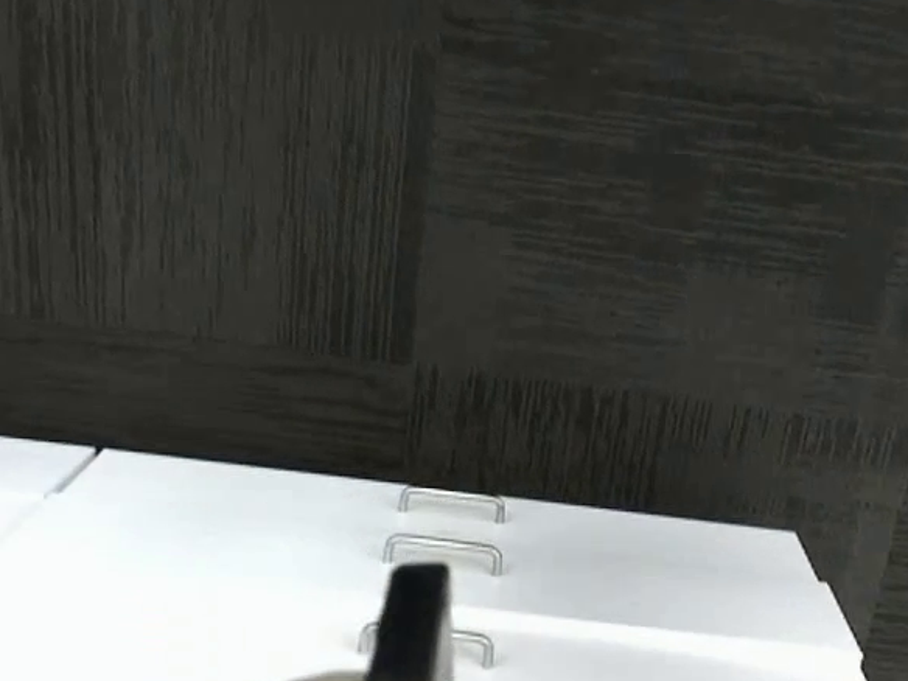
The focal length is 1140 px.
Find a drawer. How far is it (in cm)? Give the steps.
Position in the image: (226, 495)
Opposite edges: (78, 478), (808, 566)
Apparent size = √((808 − 78)² + (566 − 478)²) = 735 px
True size ≈ 75.4 cm
Depth = focal length × true size ÷ apparent size = 1140 × 75.4 ÷ 735 = 116.9 cm
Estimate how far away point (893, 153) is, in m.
1.22
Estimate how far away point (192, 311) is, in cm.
128.0
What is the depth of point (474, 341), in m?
1.30
